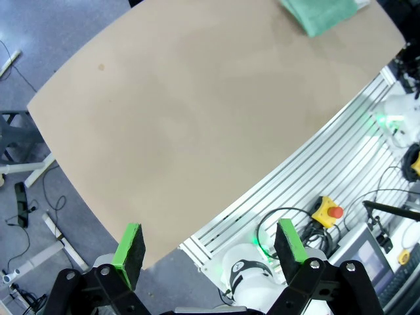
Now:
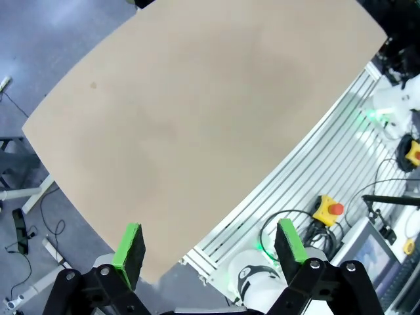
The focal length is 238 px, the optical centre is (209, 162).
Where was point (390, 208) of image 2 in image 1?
[390, 216]
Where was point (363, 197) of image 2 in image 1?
[364, 202]
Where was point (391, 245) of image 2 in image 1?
[386, 254]
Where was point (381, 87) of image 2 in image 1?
[394, 93]
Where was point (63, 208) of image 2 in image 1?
[65, 184]
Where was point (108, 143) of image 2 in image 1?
[112, 127]
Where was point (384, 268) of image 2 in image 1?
[377, 276]
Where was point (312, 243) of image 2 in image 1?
[308, 243]
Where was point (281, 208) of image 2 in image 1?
[280, 205]
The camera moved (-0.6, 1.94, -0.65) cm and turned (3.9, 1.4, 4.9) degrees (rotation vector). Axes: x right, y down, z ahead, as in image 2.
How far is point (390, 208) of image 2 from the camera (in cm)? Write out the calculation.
Same point in image 1: (390, 216)
Lens distortion: too large to triangulate
Estimated depth ≈ 76.4 cm
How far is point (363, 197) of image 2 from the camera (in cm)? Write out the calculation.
Same point in image 1: (364, 202)
Lens distortion: too large to triangulate
Estimated depth ≈ 70.6 cm
